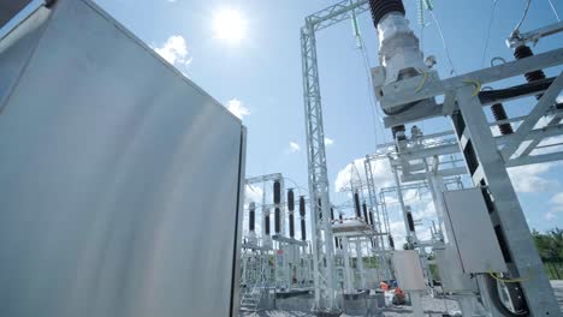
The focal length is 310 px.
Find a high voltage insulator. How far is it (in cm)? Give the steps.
Pixel: (529, 75)
Opposite edges: (520, 46), (541, 95)
Size in pixels = √((541 - 520)² + (95 - 46)²) = 53 px
Real size ≈ 75.0 cm
Distance = focal length × real size / size in pixels = 310 × 75.0 / 53 = 438.7 cm
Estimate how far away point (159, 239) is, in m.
1.27
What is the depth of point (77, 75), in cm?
116.9
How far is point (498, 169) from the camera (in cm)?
222.3
